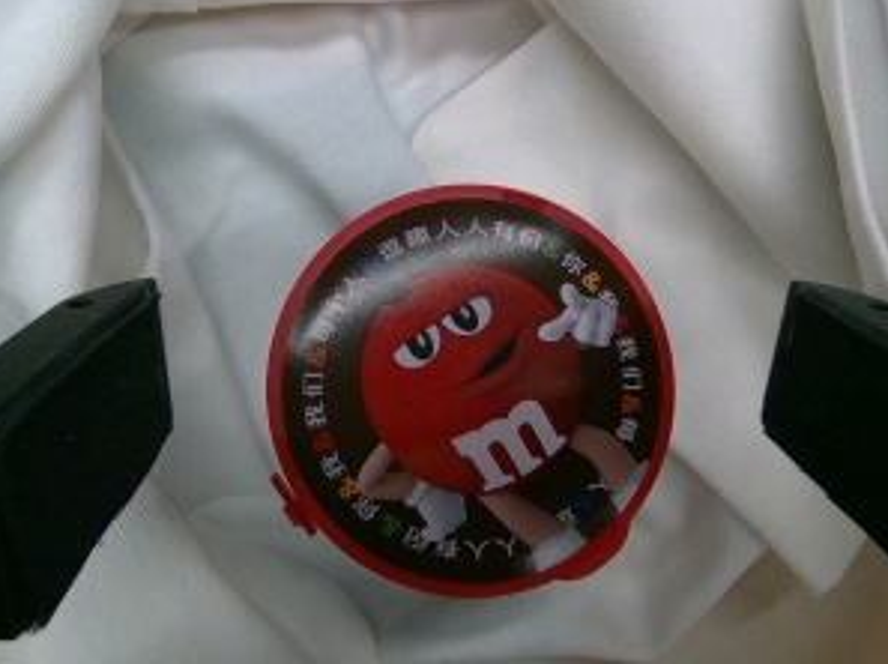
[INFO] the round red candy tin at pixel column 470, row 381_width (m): 0.06
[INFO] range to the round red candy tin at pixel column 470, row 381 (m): 0.10
